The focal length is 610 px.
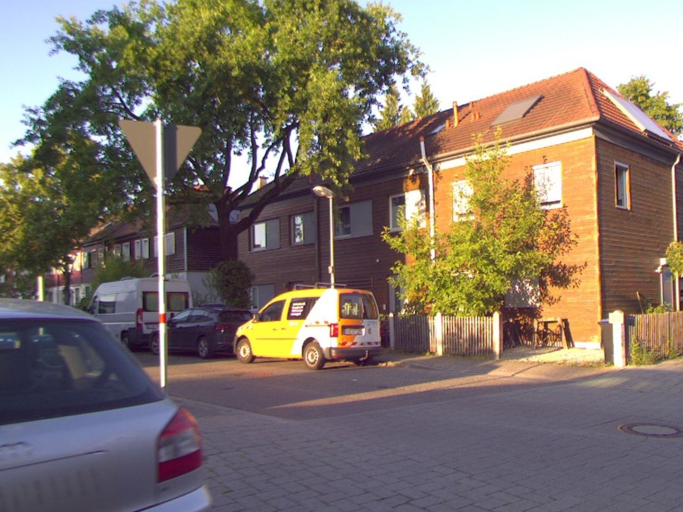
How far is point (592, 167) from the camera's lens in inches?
638

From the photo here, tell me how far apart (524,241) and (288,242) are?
12083 mm

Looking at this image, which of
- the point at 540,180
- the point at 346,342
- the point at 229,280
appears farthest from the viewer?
the point at 229,280

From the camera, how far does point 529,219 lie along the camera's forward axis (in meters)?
15.6

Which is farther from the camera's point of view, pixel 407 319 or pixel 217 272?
pixel 217 272

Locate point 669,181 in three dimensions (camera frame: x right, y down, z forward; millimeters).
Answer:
(10846, -2368, 19249)

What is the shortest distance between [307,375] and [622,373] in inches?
233

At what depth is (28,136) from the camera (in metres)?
19.2

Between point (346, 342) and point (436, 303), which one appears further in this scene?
point (436, 303)

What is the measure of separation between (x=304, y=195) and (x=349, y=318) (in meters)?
13.5

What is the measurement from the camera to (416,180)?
21.2m

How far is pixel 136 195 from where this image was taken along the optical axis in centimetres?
2195

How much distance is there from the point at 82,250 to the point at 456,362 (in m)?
39.8

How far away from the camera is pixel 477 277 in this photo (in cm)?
1551

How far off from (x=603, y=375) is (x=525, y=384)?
186 cm

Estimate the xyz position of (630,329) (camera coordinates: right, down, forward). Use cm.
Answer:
(585, 142, 1172)

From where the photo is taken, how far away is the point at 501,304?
52.0ft

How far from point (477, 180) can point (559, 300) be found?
13.8ft

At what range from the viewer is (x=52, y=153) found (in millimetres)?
19545

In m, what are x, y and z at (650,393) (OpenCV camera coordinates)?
(4.60, 1.96, 8.57)

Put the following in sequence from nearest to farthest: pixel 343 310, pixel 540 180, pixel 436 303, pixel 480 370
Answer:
pixel 480 370 < pixel 343 310 < pixel 436 303 < pixel 540 180

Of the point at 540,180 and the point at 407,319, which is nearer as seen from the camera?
the point at 407,319

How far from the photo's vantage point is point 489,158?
15.7 m
